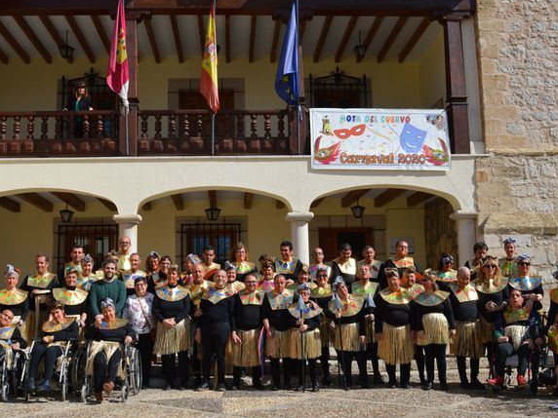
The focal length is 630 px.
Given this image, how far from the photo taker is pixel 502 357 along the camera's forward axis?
6.40m

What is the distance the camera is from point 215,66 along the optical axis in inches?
361

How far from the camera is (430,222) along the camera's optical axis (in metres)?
11.6

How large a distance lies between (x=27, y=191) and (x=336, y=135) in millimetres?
4582

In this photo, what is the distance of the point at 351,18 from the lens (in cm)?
1007

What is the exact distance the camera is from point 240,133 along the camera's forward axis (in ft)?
30.8

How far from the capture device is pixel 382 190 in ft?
35.9

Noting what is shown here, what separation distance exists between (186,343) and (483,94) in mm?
5977

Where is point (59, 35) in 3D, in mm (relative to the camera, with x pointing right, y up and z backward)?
(-3658, 2888, -10417)

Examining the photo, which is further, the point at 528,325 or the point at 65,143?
the point at 65,143

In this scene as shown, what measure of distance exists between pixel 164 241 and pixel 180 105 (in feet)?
8.32

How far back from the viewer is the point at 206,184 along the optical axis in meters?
9.13

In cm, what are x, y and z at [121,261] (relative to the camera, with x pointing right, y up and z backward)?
(-193, -64, -770)

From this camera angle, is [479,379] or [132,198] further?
[132,198]

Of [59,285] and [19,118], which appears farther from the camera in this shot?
[19,118]

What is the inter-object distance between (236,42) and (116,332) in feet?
20.9

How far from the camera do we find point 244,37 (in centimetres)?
1085

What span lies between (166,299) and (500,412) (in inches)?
133

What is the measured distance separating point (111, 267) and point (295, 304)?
1.96 metres

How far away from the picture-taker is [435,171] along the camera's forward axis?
9.37 meters

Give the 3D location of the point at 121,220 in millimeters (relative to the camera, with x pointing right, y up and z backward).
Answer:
(-2247, -167, -8968)
